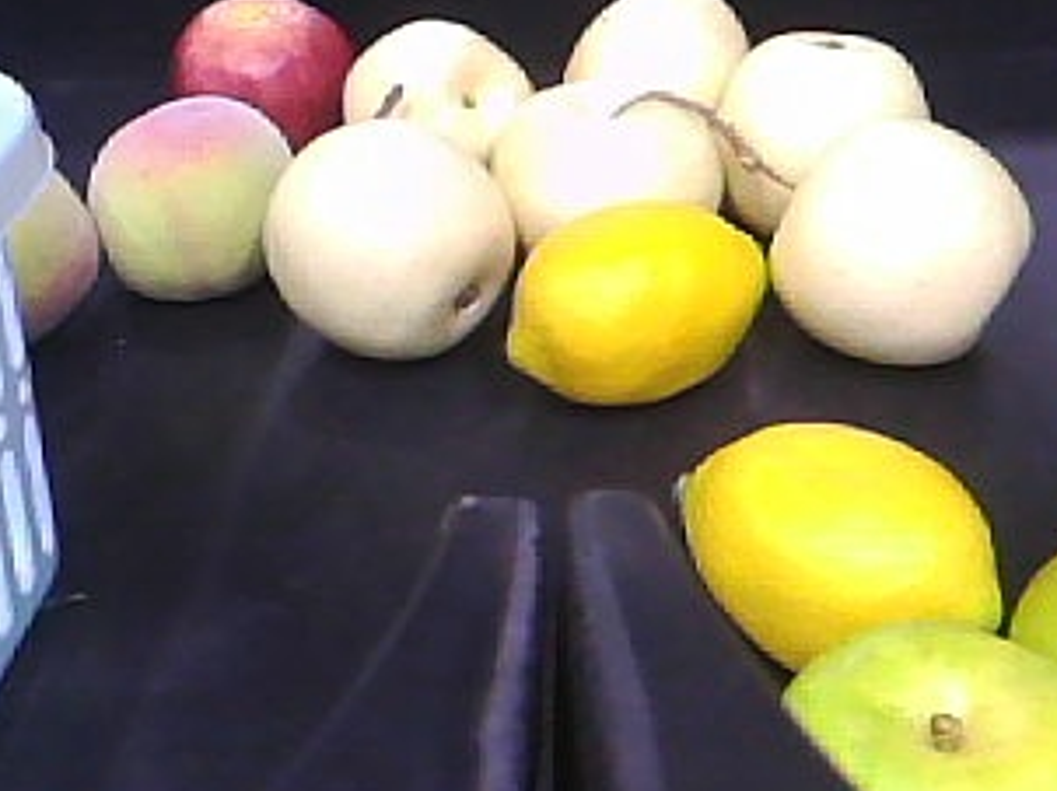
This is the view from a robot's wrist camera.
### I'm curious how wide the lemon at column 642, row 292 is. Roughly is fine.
8 cm.

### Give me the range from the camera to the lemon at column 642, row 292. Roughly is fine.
55 cm.

